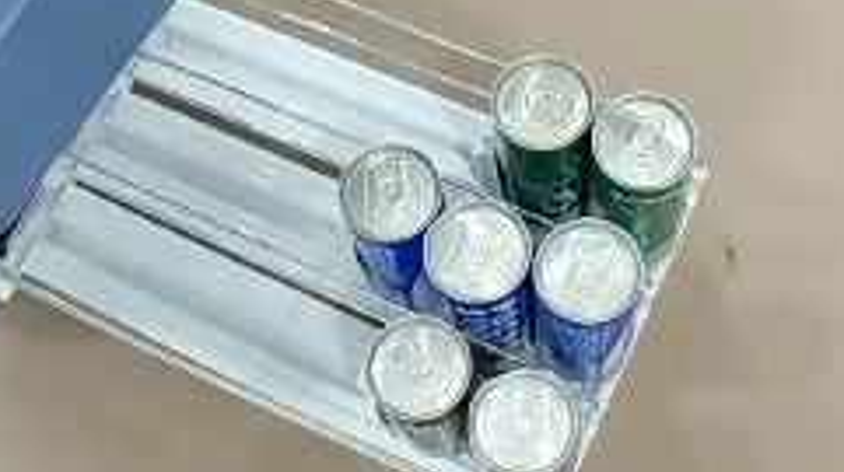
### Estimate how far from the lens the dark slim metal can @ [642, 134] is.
23.9 inches.

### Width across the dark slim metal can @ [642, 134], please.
1.8 inches.

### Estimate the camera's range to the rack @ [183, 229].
30.1 inches.

